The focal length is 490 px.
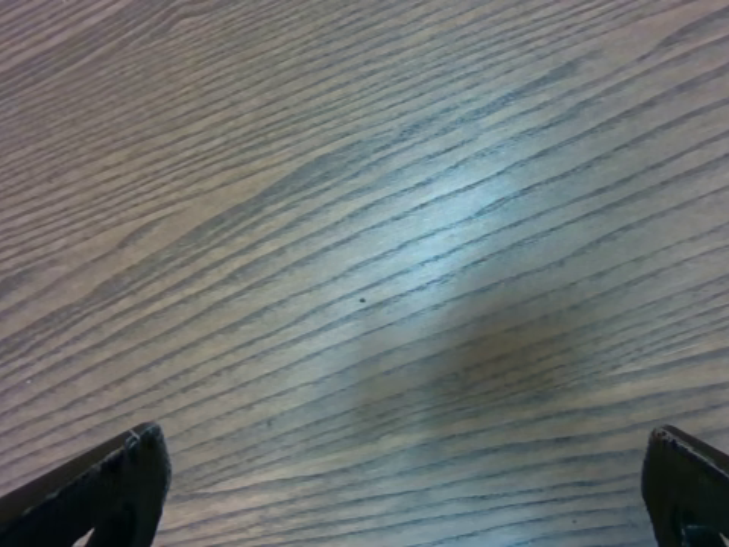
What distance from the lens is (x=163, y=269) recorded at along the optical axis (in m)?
0.225

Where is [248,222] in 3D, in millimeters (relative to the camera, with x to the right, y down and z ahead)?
(-49, -22, 216)

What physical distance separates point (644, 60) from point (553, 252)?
3.21 inches

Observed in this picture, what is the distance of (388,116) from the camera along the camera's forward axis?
0.663ft

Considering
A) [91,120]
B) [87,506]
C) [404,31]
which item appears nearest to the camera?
[87,506]

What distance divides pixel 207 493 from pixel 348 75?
0.619 feet

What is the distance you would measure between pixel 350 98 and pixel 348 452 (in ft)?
0.481

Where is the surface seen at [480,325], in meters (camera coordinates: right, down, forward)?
(0.046, 0.021, 0.192)

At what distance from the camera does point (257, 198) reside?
215mm

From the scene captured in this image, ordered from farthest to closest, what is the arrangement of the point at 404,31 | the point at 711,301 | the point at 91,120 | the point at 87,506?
the point at 91,120 > the point at 404,31 > the point at 711,301 > the point at 87,506

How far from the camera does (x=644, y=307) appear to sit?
178 millimetres

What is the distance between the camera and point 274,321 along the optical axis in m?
0.212

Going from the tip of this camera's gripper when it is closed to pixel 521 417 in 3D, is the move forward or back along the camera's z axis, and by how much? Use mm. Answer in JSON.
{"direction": "forward", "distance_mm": 93}

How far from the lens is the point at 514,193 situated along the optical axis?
190mm

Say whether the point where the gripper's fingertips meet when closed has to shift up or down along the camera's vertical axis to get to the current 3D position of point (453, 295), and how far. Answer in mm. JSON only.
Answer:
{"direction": "up", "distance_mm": 26}

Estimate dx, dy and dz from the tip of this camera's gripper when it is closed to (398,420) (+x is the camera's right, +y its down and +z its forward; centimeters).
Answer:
(0.7, 2.5, 10.5)

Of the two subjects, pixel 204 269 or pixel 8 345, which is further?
pixel 8 345

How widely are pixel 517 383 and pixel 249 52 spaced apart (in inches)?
7.05

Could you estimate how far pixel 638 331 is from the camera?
0.585 feet

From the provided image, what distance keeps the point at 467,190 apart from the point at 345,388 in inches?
3.72

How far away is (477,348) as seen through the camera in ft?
0.631

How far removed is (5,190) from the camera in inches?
9.65

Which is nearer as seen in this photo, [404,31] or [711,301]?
[711,301]

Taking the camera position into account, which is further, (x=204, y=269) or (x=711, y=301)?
(x=204, y=269)

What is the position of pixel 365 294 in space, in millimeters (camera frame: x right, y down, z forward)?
(1, 8, 203)

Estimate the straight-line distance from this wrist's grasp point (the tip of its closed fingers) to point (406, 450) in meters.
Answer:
0.111

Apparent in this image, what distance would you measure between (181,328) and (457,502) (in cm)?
13.8
